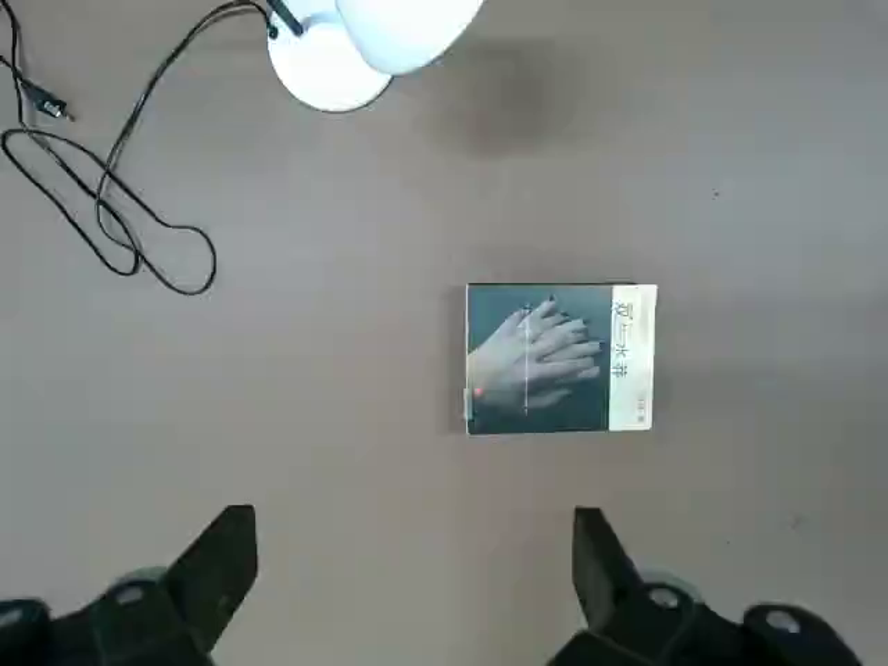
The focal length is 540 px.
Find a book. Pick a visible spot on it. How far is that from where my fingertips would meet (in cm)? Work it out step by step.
Where the fingertips would meet: at (417, 515), depth: about 15.6 cm
Book: at (559, 354), depth: about 59.4 cm
Ahead = object depth - fingertip depth = 59.4 - 15.6 = 43.8 cm
Right of the fingertips: about 13.3 cm
Down from the fingertips: about -3.5 cm
Distance = sqrt(ahead^2 + right^2 + down^2) = sqrt(43.8^2 + 13.3^2 + (-3.5)^2) = 45.9 cm
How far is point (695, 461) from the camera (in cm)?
63.1
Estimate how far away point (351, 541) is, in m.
0.65
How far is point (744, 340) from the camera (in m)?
0.61
